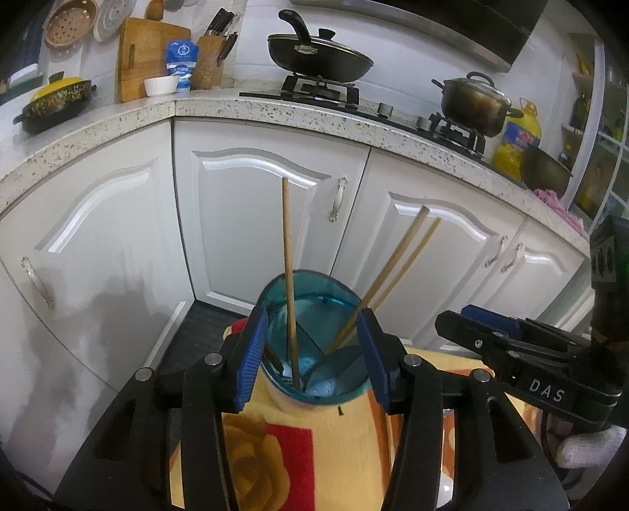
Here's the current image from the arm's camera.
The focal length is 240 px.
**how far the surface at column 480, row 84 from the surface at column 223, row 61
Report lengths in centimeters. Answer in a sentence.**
That's roughly 84.8cm.

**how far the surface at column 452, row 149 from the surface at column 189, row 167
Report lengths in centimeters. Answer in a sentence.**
That's roughly 59.9cm.

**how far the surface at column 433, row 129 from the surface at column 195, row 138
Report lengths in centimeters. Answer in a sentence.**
That's roughly 67.3cm.

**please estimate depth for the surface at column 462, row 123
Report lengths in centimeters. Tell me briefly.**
Somewhere near 53.1cm.

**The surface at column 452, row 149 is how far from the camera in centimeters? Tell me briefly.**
40.7cm, roughly.

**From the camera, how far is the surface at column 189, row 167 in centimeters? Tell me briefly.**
50.7cm from the camera.

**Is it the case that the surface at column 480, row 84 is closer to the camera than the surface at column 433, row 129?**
yep

